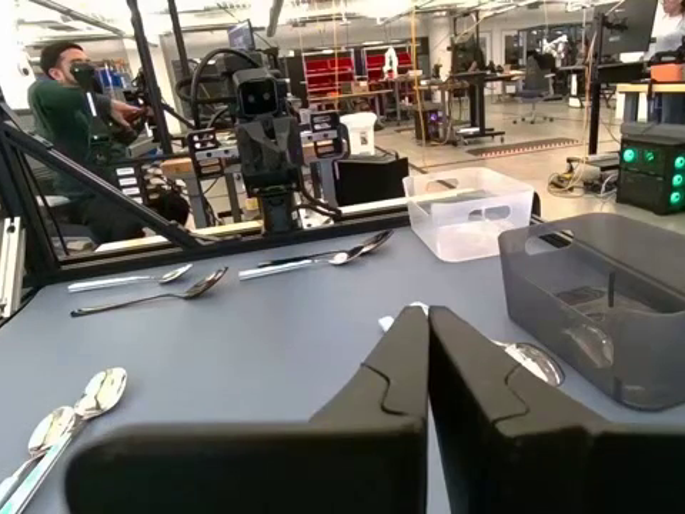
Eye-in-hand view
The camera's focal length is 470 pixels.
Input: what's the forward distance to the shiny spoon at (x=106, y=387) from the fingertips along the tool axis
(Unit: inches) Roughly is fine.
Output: about 10in
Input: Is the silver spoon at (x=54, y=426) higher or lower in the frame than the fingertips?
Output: lower
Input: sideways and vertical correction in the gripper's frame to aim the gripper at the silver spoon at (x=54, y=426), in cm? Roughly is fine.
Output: 26cm to the left, then 20cm down
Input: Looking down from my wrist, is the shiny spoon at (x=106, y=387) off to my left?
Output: yes
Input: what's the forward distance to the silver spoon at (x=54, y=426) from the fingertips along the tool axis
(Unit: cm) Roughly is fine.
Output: about 20cm
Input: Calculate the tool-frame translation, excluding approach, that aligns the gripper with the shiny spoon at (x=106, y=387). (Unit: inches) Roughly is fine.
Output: 10in to the left, then 8in down
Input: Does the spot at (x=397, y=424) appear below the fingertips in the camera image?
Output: yes
